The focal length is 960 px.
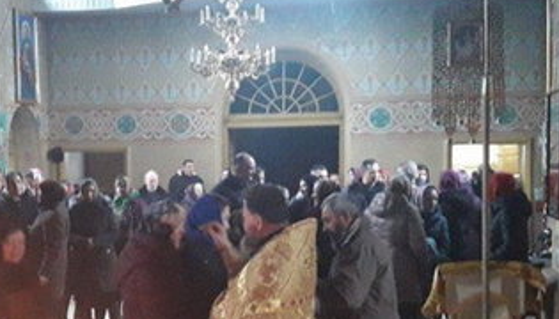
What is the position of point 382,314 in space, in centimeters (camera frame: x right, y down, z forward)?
(51, 78, 490)

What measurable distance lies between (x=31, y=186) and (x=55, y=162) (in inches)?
184

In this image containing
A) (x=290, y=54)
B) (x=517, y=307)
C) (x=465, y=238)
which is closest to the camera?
(x=517, y=307)

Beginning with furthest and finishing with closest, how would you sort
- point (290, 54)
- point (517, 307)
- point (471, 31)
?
point (290, 54), point (471, 31), point (517, 307)

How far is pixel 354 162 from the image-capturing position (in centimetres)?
1506

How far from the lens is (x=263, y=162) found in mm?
16815

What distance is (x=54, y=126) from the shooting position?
15716 mm

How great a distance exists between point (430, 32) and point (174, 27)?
4005mm

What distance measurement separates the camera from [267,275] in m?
3.96

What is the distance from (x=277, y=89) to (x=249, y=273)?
11.8 m

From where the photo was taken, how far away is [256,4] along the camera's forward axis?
14.8 meters

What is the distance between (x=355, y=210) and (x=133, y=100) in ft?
36.8

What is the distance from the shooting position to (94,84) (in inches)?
619

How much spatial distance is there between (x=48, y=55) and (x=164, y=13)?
2103 mm

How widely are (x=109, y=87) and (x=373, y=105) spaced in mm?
4296

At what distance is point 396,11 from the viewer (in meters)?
15.0

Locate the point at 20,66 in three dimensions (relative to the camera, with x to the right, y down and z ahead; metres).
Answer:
(-3.93, -1.42, 14.31)

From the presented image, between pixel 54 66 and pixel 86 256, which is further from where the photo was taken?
pixel 54 66

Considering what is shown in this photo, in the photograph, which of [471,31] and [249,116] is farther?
[249,116]

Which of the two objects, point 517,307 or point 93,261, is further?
point 93,261

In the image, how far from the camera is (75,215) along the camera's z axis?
8.78m

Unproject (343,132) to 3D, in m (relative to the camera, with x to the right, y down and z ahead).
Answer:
(0.97, -0.42, 15.14)

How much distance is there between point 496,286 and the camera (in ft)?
20.9
